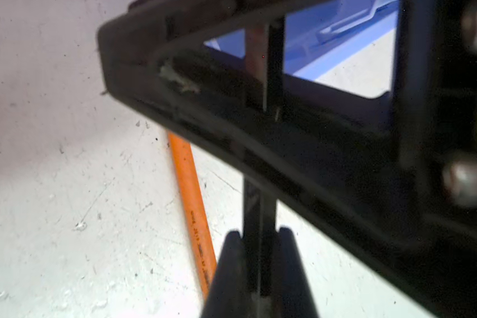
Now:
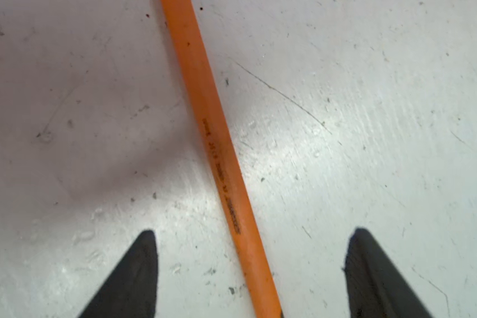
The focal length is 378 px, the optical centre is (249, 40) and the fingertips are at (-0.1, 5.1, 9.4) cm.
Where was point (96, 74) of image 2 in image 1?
[119, 180]
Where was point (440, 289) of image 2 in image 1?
out of view
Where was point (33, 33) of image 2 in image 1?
[82, 151]
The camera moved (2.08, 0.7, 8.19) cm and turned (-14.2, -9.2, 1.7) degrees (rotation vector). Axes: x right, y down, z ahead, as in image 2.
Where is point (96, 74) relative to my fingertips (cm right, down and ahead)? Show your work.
Match in image 1: (119, 180)
Lens distortion: small
With the camera's turn undone = (119, 180) rotated by (14.2, 9.2, -1.7) degrees = (192, 80)
Disparity in x = 192 - 96 = 96 px
Pixels from centre = 192 - 249 = -57 px
Depth = (focal length × move right - pixels from centre × move ahead) / disparity = (378 × 2.08 - (-57) × 8.19) / 96 = (786.24 - (-466.83)) / 96 = 1253.07 / 96 = 13.1 cm
Right of the camera = (x - centre x) × depth / focal length = (96 - 249) × 13.1 / 378 = -5.3 cm
Down from the camera = (y - centre y) × depth / focal length = (74 - 40) × 13.1 / 378 = 1.2 cm
Offset = (right, down, depth) - fingertips = (-5.3, 1.2, 13.1) - (-0.1, 5.1, 9.4) = (-5.2, -3.9, 3.7) cm
Between the fingers? no
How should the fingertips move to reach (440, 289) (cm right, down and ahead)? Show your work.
Match in image 1: out of view, so can't triangulate
Estimated depth ≈ 18.2 cm
Right of the camera ≈ 9.2 cm
Down from the camera ≈ 11.2 cm
Offset = (right, down, depth) - fingertips = (9.2, 11.2, 18.2) - (-0.1, 5.1, 9.4) = (9.3, 6.1, 8.8) cm
Between the fingers? no
